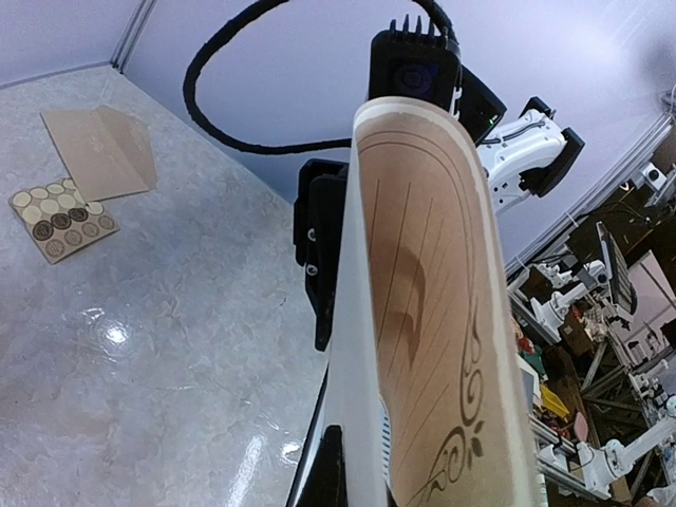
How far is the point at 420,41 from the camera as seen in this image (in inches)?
4.96

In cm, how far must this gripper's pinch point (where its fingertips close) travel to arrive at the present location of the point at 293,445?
34.0

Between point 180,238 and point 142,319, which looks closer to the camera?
point 142,319

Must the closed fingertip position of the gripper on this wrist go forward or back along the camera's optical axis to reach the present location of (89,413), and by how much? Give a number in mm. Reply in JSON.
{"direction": "forward", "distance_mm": 171}

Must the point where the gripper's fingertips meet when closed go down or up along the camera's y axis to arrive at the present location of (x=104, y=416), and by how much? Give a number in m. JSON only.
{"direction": "down", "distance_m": 0.098}

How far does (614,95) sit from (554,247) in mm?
360

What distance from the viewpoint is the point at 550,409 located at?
2.31 meters

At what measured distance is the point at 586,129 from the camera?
616 millimetres

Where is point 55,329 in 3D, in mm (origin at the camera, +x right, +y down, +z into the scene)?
(-280, 74, 290)

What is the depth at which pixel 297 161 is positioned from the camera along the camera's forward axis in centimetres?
73.7

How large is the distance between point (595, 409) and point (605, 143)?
3408 millimetres

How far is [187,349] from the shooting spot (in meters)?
0.39

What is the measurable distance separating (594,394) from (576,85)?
3.47 m

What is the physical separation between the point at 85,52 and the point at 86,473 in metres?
0.77

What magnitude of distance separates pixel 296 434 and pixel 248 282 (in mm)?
221

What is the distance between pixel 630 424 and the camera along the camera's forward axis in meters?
2.46

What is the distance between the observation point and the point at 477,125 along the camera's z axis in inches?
9.95

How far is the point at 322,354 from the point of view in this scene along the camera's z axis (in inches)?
20.38

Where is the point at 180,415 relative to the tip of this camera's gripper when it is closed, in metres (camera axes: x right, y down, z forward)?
(-0.161, 0.110, 0.233)

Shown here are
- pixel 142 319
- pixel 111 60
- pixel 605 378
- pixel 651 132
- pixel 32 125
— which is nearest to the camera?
pixel 142 319

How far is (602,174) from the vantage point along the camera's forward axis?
25.65 inches

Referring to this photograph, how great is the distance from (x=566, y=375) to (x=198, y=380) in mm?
3594

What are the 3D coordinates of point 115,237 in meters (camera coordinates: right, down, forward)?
(-0.280, -0.022, 0.411)

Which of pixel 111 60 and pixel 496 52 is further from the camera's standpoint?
pixel 111 60

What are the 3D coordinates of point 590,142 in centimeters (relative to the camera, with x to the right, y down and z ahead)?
(51.9, -23.2, 62.6)

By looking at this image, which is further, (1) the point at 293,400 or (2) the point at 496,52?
(2) the point at 496,52

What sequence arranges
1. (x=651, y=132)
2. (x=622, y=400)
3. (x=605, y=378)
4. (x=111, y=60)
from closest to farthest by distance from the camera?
(x=651, y=132), (x=111, y=60), (x=622, y=400), (x=605, y=378)
